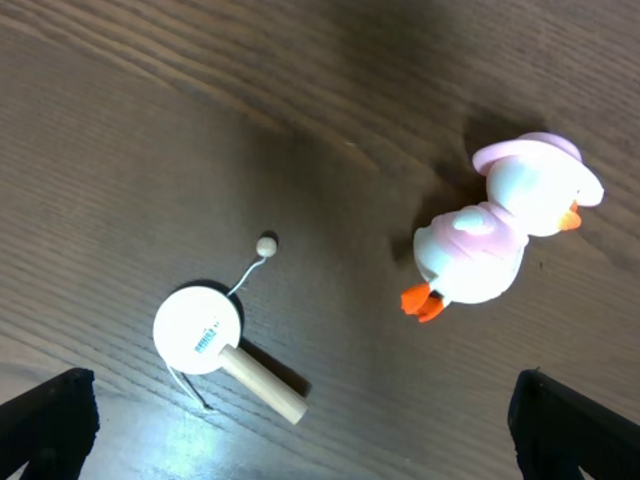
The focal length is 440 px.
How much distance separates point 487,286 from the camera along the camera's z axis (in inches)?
9.08

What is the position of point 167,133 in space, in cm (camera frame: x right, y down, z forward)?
(-9.3, -6.5, 25.9)

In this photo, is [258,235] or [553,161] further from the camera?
[258,235]

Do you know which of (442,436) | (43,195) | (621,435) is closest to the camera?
(621,435)

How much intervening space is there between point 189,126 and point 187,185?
1.42 inches

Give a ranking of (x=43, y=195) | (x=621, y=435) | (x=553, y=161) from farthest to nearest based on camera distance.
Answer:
(x=43, y=195) → (x=553, y=161) → (x=621, y=435)

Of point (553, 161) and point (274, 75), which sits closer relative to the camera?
point (553, 161)

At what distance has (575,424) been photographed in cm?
7.3

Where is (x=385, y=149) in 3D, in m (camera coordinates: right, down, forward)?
(0.040, -0.057, 0.274)

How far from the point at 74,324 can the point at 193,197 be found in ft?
0.338

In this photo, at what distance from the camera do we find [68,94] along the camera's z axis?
253mm

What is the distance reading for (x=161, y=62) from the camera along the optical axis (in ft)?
0.854

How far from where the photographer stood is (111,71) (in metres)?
0.257

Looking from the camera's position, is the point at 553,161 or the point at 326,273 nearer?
the point at 553,161

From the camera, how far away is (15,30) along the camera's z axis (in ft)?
0.825

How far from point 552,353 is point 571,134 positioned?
0.141 m

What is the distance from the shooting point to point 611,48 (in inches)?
11.57

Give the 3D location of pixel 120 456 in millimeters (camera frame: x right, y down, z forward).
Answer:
(-118, 128, 249)

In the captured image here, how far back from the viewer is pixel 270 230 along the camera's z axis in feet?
0.865

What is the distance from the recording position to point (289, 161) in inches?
10.49

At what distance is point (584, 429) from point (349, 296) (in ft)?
0.650

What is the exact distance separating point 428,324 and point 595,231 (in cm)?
12.5

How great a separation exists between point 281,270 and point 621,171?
231 mm
